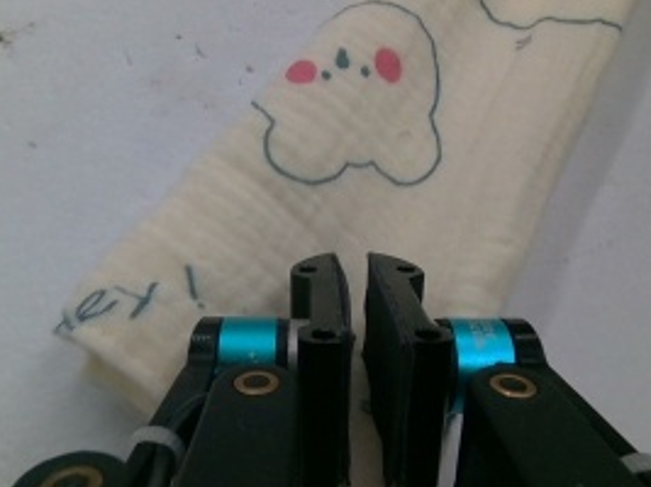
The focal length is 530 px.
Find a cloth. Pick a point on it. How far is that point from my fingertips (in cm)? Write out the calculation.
Where the fingertips would meet: at (345, 310), depth: about 11.4 cm
Cloth: at (391, 157), depth: about 13.2 cm
Ahead = object depth - fingertip depth = 13.2 - 11.4 = 1.8 cm
Right of the fingertips: about 1.3 cm
Down from the fingertips: about -3.7 cm
Total distance = sqrt(ahead^2 + right^2 + down^2) = sqrt(1.8^2 + 1.3^2 + (-3.7)^2) = 4.3 cm
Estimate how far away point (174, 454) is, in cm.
6.3
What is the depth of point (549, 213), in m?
0.13
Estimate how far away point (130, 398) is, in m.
0.09
